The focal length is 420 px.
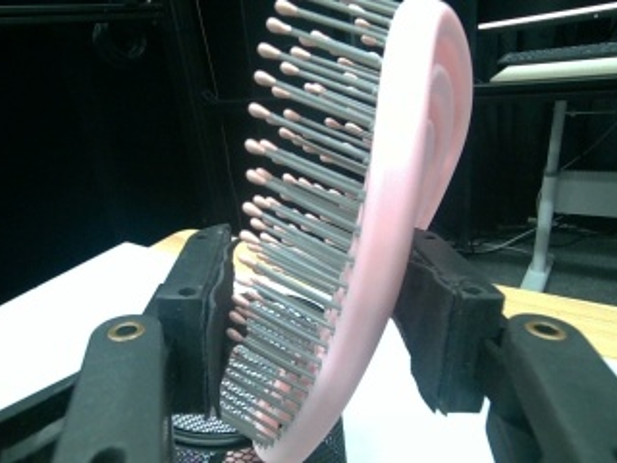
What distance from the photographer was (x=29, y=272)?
107.6 cm

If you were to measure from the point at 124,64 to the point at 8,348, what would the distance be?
107.2cm

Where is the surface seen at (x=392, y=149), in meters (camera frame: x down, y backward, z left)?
(-0.014, -0.071, -0.014)

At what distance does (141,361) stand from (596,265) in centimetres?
194.0

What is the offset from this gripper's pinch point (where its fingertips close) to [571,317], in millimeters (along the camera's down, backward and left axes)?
(63, -240, -211)

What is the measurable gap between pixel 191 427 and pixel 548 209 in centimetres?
154.6

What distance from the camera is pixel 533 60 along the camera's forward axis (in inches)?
46.61

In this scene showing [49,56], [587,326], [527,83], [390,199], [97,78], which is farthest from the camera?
[97,78]

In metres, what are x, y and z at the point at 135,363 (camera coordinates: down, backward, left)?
(0.019, -0.059, 0.025)

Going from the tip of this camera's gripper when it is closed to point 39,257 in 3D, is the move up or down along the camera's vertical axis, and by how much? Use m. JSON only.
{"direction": "down", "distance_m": 0.065}

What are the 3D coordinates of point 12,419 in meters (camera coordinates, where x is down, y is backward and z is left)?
(0.027, -0.057, 0.043)

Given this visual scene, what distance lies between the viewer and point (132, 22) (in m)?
1.159

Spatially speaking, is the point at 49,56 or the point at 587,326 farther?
the point at 49,56

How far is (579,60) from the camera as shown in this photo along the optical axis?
113.3cm

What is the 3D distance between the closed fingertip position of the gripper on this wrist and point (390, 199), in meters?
0.045

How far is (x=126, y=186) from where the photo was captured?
1.280 m

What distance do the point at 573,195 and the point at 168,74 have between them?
1375 millimetres

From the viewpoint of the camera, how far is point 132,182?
1.293m

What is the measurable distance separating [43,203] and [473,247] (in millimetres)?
1564

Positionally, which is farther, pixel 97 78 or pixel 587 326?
pixel 97 78

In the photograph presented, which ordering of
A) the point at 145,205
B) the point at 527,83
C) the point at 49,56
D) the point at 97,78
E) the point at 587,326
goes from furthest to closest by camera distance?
1. the point at 145,205
2. the point at 97,78
3. the point at 49,56
4. the point at 527,83
5. the point at 587,326

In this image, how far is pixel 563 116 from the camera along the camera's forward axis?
132.3cm

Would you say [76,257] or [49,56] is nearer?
[49,56]

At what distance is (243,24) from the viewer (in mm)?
1180

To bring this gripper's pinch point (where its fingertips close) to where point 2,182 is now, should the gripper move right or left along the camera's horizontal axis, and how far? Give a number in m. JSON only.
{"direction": "left", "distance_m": 0.765}

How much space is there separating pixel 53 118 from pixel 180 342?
123.3cm

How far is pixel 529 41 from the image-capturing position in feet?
4.509
